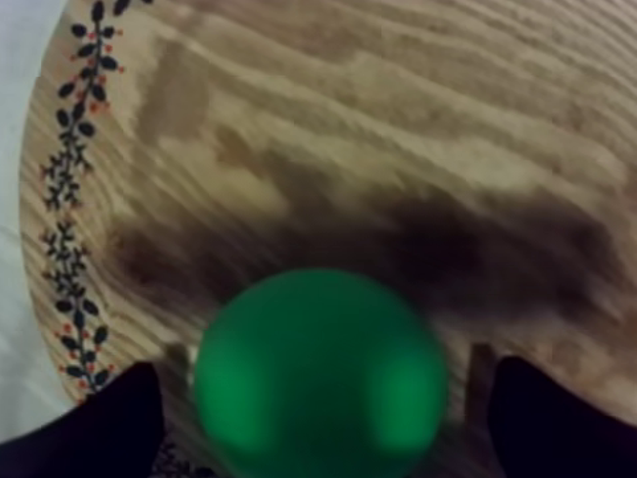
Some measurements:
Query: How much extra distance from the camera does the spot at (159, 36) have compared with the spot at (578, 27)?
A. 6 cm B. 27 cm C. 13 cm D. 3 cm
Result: D
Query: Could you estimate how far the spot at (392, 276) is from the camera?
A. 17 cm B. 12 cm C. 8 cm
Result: A
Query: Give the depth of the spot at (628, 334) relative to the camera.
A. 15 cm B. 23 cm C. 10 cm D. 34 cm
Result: A
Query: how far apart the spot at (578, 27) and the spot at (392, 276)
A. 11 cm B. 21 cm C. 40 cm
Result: A
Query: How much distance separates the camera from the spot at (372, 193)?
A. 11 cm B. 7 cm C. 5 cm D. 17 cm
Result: D
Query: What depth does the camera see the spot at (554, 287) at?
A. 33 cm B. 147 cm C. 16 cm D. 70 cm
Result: C
